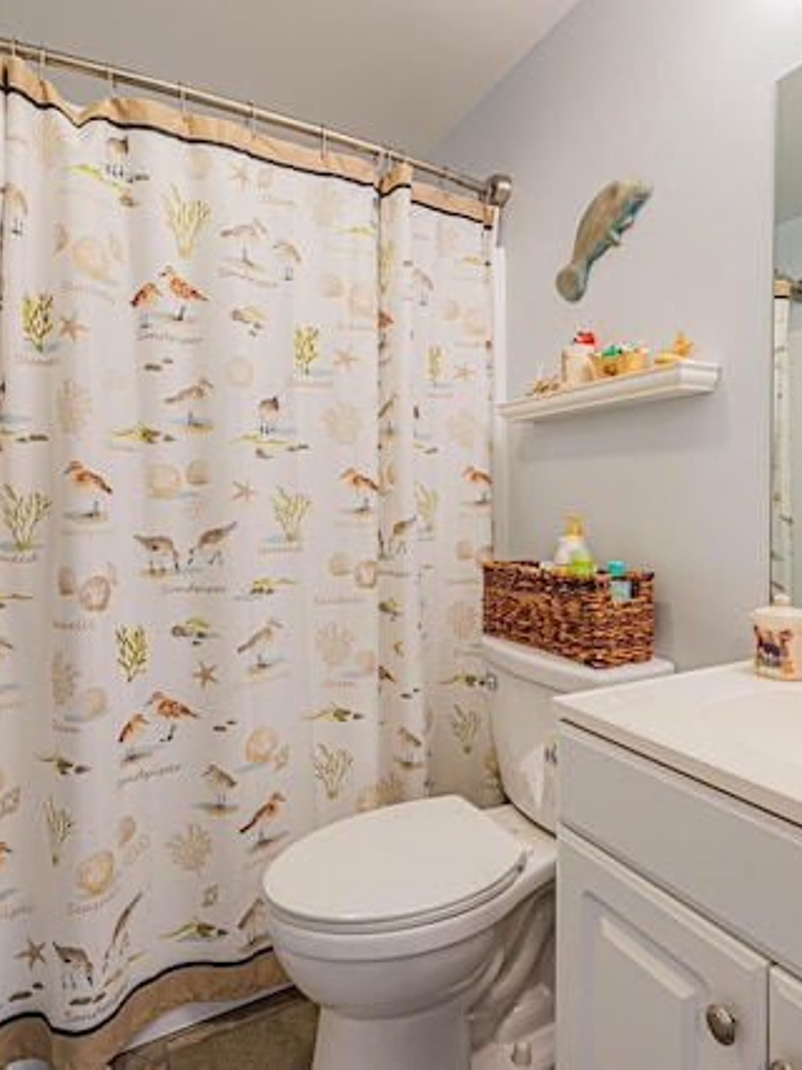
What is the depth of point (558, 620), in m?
1.354
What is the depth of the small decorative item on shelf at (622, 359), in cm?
138.3
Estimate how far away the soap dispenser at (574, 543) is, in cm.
147.9
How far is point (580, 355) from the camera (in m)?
1.485
